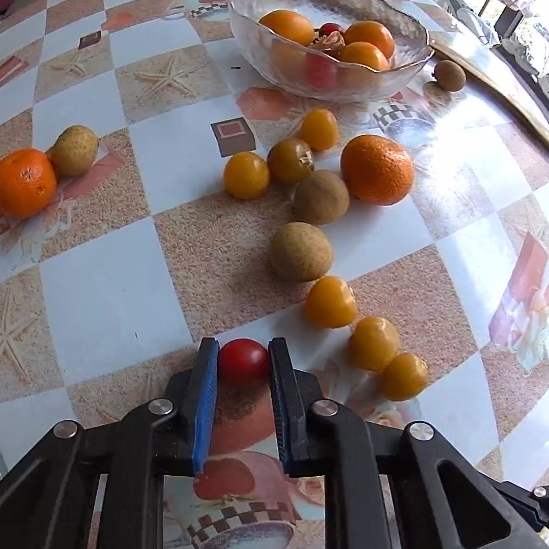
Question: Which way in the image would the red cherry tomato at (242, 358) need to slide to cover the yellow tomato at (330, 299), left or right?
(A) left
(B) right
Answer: B

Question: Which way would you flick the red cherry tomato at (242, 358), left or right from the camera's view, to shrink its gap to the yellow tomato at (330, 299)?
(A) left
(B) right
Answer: B

